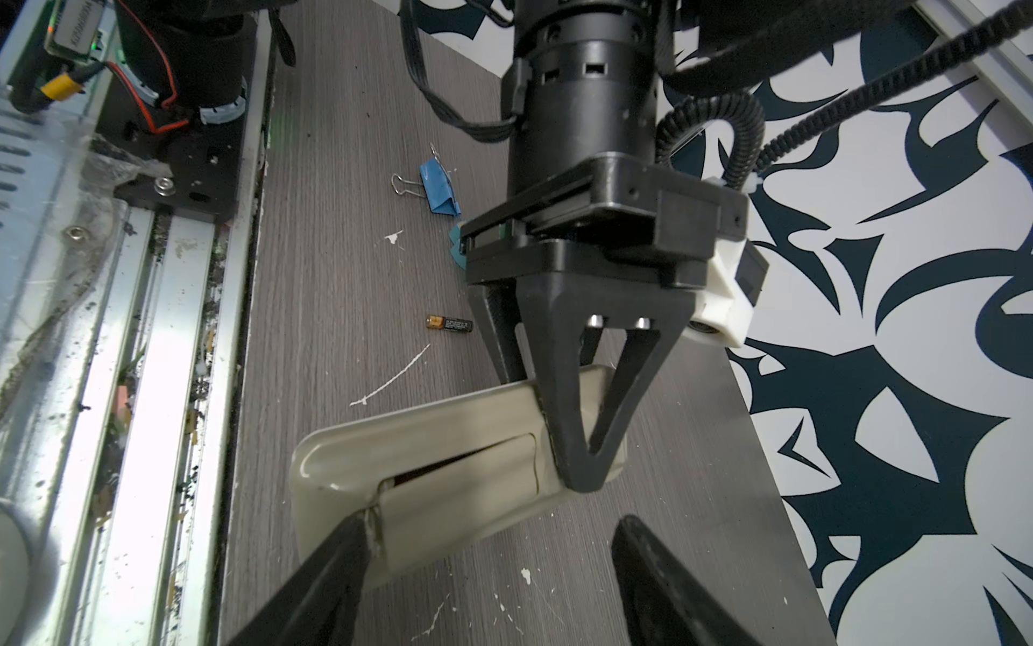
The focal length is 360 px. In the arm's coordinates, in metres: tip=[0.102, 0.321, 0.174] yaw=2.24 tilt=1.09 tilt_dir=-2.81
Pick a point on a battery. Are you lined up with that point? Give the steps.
Battery: pixel (436, 321)
Going straight down, the gripper lands at: (446, 537)
Gap right in the picture ≈ 0.046 m, after correcting for the viewing angle (in raw pixels, the point is left of the landing spot)
Gap up in the picture ≈ 0.156 m
Picture right, in the arm's axes = (cos(yaw), sin(yaw)) = (cos(2.24), sin(2.24)) = (-0.620, 0.784)
Picture up, in the arm's axes = (-sin(yaw), cos(yaw)) = (-0.784, -0.620)
Move = gap right × picture right + gap up × picture up = 0.046 × (-0.620, 0.784) + 0.156 × (-0.784, -0.620) = (-0.151, -0.061) m
Target = tip + move = (0.102, 0.321) + (-0.151, -0.061) = (-0.049, 0.260) m
Length of the move = √((-0.151)² + (-0.061)²) = 0.163 m
Lined up (within 0.02 m)? 0.163 ≥ 0.02, so no
